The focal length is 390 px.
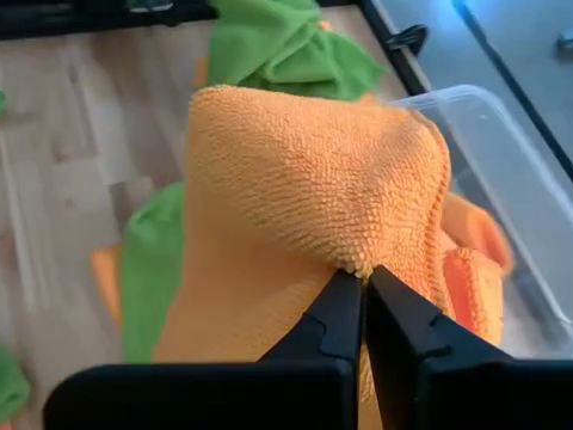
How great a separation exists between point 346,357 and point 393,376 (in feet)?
0.068

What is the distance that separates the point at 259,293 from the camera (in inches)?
4.80

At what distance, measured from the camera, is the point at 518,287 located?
38.5cm

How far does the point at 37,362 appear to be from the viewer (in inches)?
14.27

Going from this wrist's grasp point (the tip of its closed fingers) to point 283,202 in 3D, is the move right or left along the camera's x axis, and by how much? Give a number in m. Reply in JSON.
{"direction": "left", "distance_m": 0.024}

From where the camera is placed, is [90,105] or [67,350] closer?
[67,350]

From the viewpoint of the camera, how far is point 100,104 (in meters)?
0.477

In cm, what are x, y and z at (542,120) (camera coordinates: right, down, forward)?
(128.2, -47.7, 179.8)

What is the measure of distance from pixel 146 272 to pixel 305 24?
12.45 inches

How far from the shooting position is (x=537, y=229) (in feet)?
1.136

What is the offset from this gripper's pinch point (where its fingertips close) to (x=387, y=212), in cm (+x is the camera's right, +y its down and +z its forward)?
(0.6, -2.0, 0.2)

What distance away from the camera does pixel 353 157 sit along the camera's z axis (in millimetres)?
122

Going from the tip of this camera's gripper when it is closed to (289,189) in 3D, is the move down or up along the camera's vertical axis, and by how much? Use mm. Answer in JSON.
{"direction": "up", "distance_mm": 26}

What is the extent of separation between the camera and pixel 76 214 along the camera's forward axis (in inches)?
16.56

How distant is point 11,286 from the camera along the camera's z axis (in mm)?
386

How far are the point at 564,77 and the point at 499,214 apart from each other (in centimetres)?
217.0

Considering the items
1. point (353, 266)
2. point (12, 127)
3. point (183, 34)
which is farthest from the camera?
point (183, 34)

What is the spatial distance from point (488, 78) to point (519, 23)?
1.774 ft

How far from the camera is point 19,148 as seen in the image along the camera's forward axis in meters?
0.442

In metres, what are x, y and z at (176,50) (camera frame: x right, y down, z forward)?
(-0.143, -0.215, 0.525)

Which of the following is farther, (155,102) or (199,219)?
(155,102)

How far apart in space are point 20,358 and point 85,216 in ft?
0.456

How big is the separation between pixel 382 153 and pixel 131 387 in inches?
4.13

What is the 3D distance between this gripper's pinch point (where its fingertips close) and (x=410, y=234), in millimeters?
21

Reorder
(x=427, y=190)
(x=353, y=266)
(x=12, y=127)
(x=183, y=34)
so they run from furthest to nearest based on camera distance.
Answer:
(x=183, y=34), (x=12, y=127), (x=427, y=190), (x=353, y=266)

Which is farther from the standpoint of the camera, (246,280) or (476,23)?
(476,23)

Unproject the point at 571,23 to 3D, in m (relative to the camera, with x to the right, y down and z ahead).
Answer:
(1.726, -1.167, 2.152)
